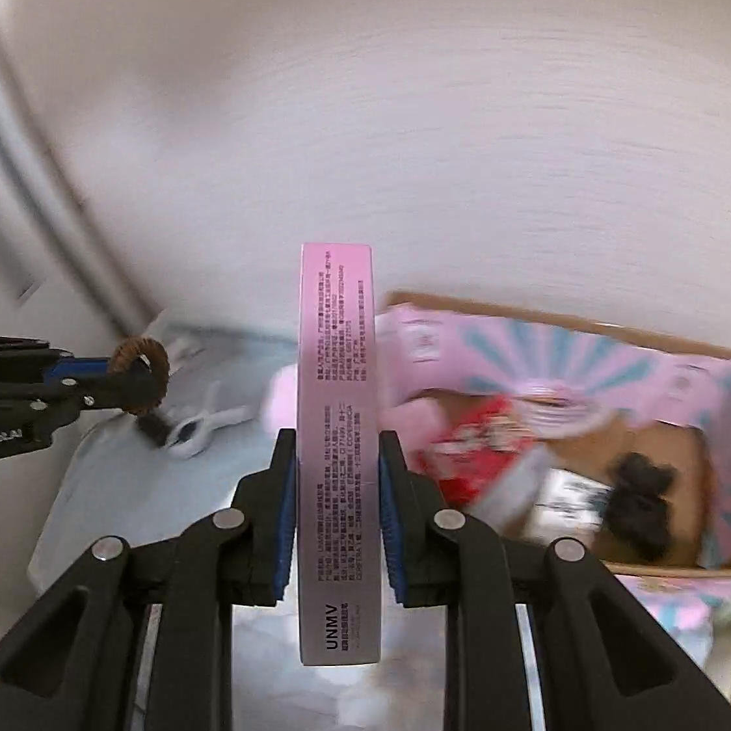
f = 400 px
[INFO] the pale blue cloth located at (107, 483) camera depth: 17.2 in
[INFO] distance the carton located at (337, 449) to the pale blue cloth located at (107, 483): 18.7 in
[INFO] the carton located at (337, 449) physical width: 0.9 in
